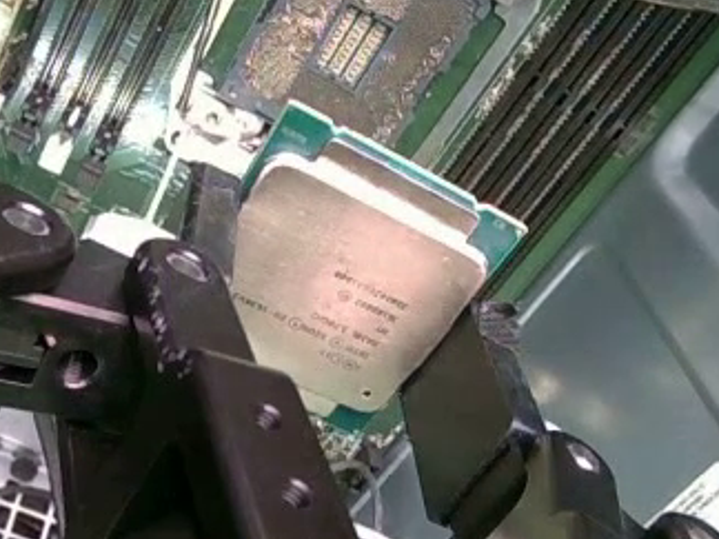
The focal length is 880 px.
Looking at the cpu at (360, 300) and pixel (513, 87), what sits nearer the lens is the cpu at (360, 300).
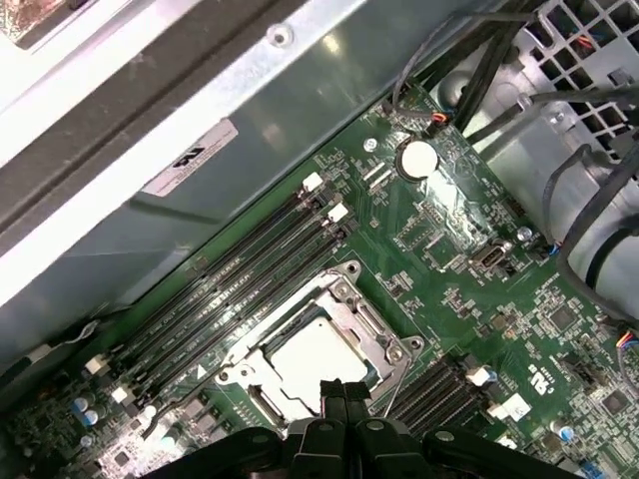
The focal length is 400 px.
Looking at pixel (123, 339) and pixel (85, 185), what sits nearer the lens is pixel (85, 185).
